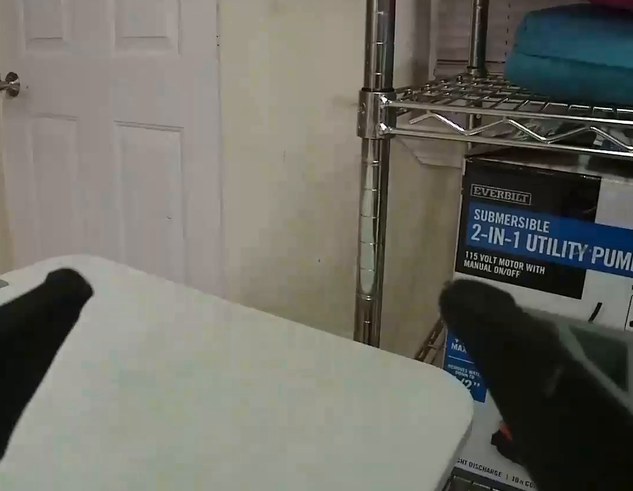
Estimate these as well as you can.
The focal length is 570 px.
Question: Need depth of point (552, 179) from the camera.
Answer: approx. 47.5 centimeters

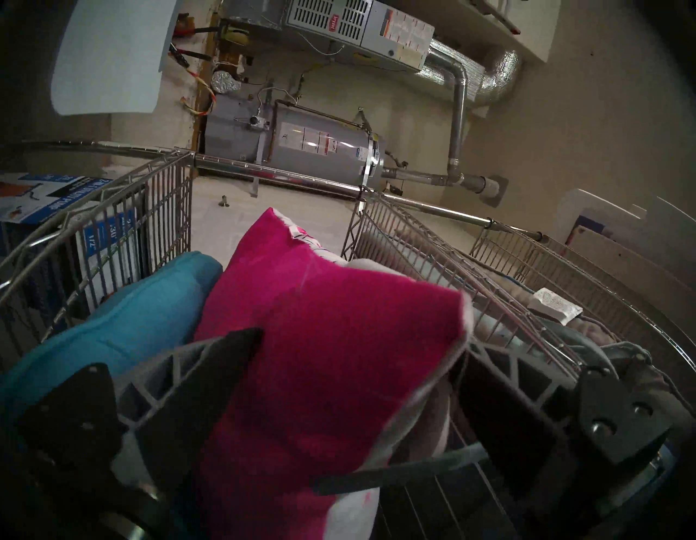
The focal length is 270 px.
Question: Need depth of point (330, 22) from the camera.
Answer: approx. 147.9 centimeters

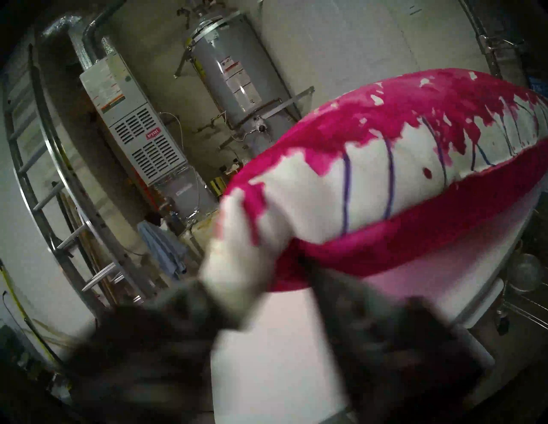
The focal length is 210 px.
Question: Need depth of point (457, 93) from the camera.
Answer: approx. 9.1 centimeters

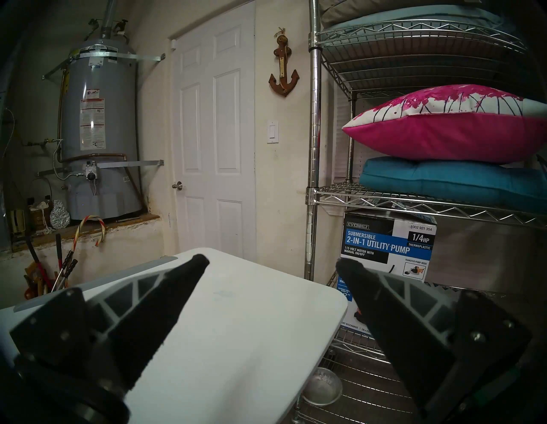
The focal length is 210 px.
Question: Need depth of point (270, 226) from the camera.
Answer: approx. 119.2 centimeters

